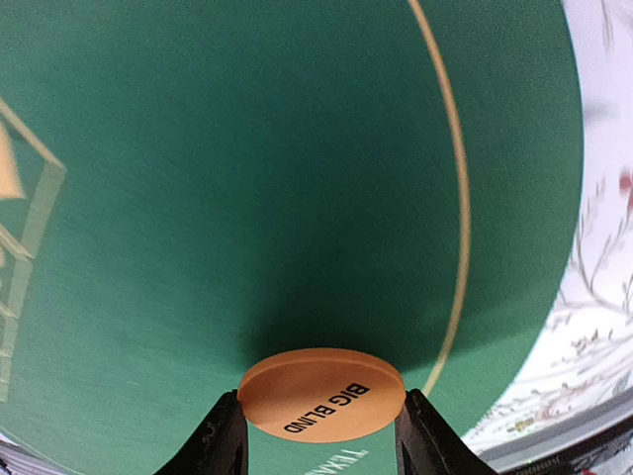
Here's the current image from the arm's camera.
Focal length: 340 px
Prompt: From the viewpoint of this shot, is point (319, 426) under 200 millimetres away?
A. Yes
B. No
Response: A. Yes

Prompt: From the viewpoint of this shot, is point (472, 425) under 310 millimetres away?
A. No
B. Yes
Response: B. Yes

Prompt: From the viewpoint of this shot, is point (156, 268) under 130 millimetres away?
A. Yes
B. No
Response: A. Yes

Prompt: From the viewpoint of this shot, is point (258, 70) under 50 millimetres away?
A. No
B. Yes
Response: A. No

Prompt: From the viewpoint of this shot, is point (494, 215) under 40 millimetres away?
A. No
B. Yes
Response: A. No

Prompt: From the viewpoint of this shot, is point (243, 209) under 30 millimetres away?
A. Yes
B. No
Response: B. No

